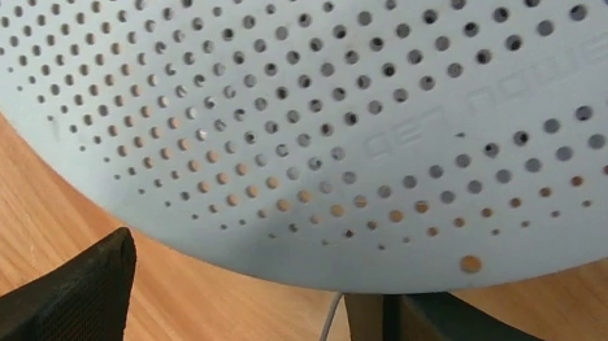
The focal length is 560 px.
my fingertips and the white perforated plastic spool at [403, 77], less than 6 in apart?
yep
